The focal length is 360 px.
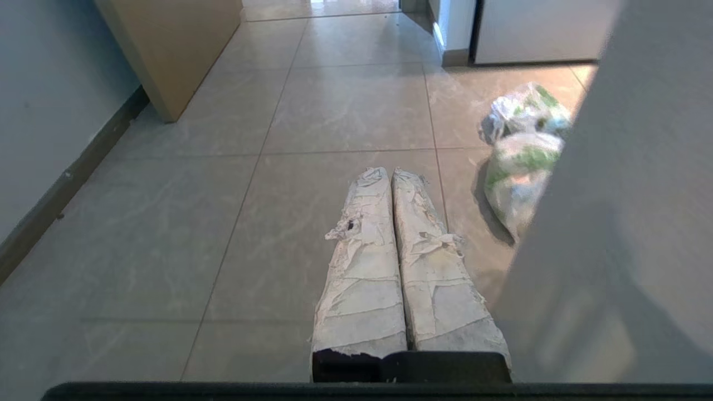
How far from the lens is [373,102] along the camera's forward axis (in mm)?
1416

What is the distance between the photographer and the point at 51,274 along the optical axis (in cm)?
97.1

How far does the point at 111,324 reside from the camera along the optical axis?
85.7 centimetres

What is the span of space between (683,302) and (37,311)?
4.049 ft

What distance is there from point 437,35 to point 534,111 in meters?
0.769

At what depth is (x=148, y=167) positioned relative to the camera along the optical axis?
1.253m

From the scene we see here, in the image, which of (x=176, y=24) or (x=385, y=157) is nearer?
(x=385, y=157)

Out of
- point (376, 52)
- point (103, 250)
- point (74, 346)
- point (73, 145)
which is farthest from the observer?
point (376, 52)

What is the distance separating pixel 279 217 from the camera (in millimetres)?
1046

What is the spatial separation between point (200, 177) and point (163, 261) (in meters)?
0.328

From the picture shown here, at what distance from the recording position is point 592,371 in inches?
14.91

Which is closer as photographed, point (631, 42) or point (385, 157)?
point (631, 42)

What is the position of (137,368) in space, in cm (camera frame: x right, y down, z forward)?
(-47.8, 36.5, 78.1)

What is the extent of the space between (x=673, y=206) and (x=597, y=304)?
145 millimetres

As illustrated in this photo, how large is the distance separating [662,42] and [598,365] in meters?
0.307

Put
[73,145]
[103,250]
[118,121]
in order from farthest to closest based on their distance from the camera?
1. [118,121]
2. [73,145]
3. [103,250]

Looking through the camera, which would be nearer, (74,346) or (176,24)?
(74,346)

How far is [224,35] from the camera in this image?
1.867 m

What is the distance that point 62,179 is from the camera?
114.7cm

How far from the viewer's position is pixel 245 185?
1.151 metres

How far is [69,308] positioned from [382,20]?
73.36 inches

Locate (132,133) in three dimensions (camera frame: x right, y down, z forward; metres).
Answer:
(-0.876, -0.266, 1.402)

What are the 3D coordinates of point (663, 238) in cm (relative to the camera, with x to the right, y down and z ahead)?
(23.9, 2.8, 27.6)
